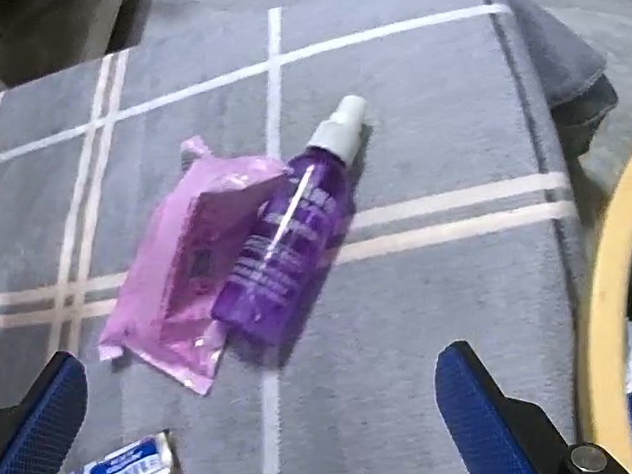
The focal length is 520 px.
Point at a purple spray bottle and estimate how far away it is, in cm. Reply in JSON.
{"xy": [260, 300], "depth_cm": 21.3}
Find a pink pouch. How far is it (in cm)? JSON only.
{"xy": [194, 238], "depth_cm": 21.5}
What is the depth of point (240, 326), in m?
0.213
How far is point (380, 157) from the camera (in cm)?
25.1
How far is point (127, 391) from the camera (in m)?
0.242
